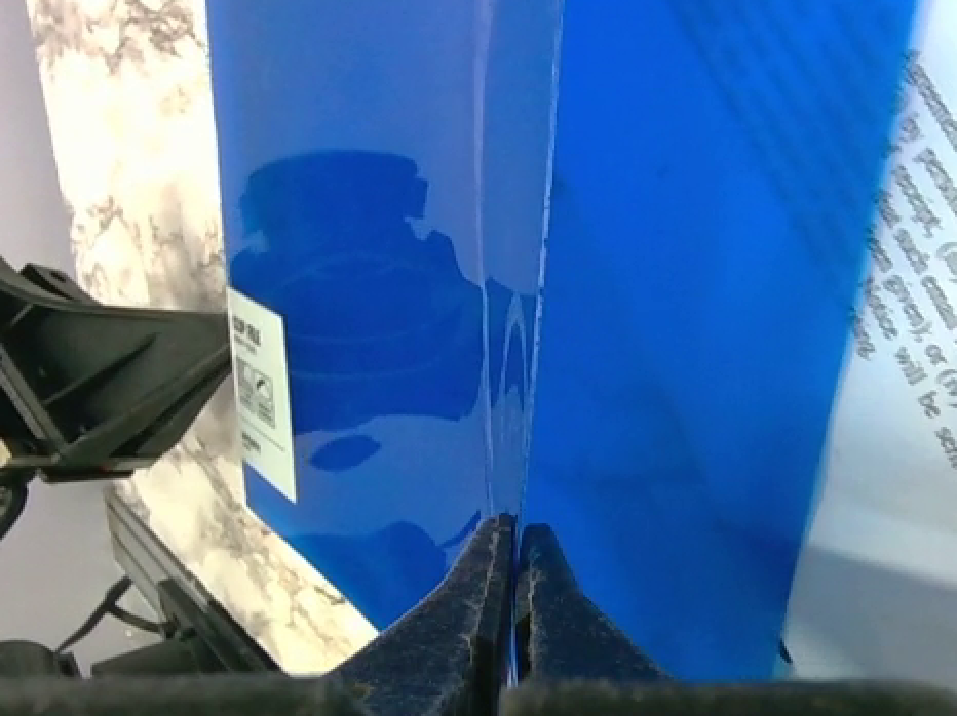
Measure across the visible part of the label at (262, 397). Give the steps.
Actual size ≈ 6.8 cm
Endpoints: (254, 300), (269, 482)
Size in the image = √((269 − 254)² + (482 − 300)²) = 183 px
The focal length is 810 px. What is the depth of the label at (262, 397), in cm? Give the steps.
Depth = focal length × actual size / size in the image = 810 × 6.8 / 183 = 30.1 cm
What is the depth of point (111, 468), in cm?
33.8
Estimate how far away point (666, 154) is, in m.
0.143
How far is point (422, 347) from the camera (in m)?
0.214
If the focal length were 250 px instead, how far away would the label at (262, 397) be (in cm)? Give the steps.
Depth = focal length × actual size / size in the image = 250 × 6.8 / 183 = 9.3 cm
